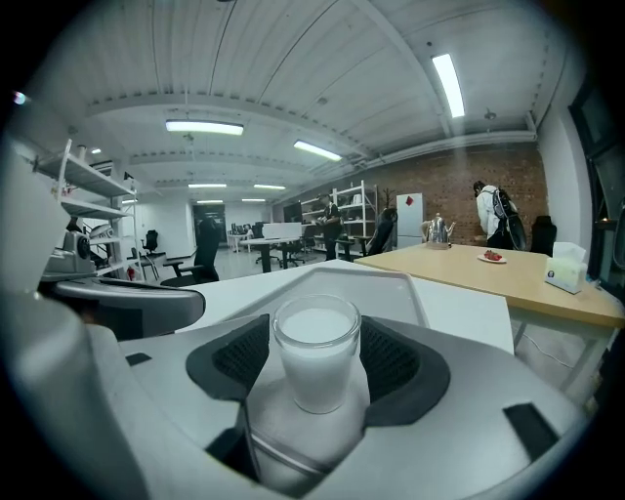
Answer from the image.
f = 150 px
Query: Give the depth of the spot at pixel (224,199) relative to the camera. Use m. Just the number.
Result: 5.277
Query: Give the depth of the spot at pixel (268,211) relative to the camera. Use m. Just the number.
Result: 6.062
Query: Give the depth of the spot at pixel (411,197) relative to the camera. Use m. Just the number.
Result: 2.478
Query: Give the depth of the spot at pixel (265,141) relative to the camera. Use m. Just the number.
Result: 2.760
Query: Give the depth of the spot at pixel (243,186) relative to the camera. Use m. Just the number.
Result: 5.038
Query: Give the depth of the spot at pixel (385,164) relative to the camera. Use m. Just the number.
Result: 3.284
